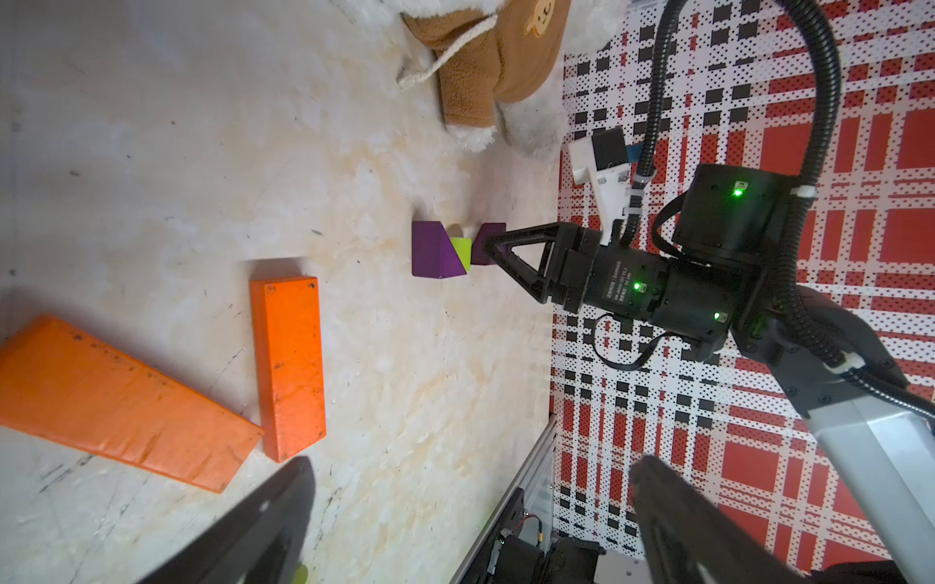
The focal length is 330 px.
What two moves in the plane perpendicular to the gripper's axis would put the TCP in line with the orange bar @ x=83, y=396 in mm? No need to be exact. Leave out the unit. Count right and up as positive.
-131, 8

Estimate how much forward motion is left before the fingertips draw level with the orange bar @ x=83, y=396. Answer in mm. No need to be exact. Leave out the unit.
22

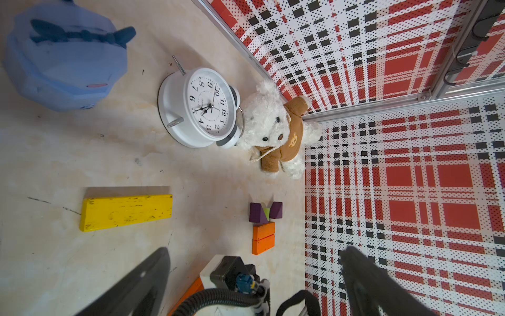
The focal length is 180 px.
Estimate how much forward motion is left before the fingertips draw level with the short orange block @ x=262, y=245. Answer in mm. No need to be exact. Leave out the unit.
230

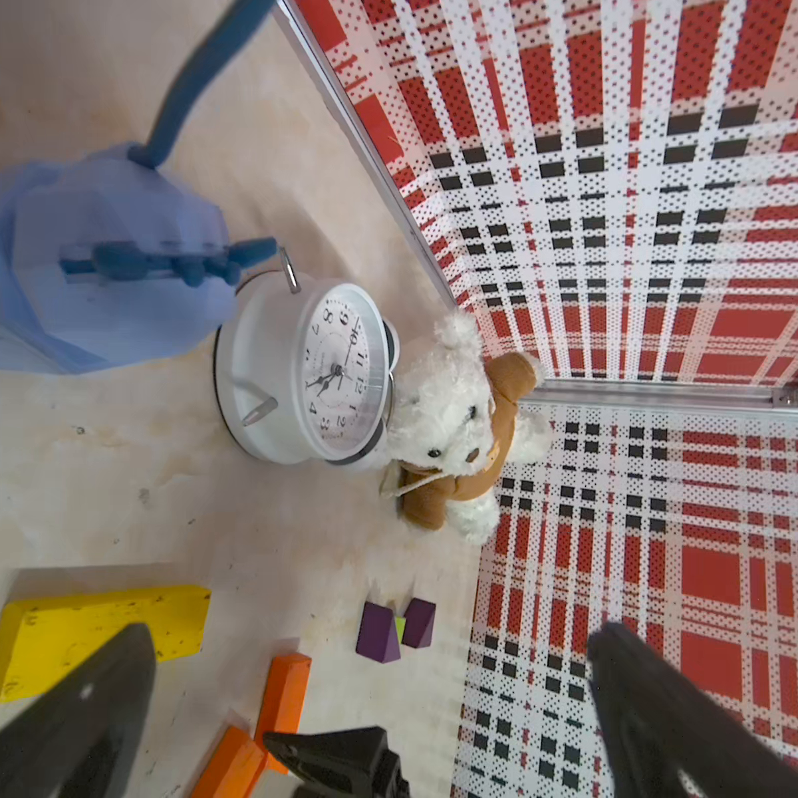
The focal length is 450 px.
Estimate how much forward motion is left before the fingertips draw level with the orange bar @ x=290, y=669. Answer in mm. No need to be exact. Leave out the unit.
128

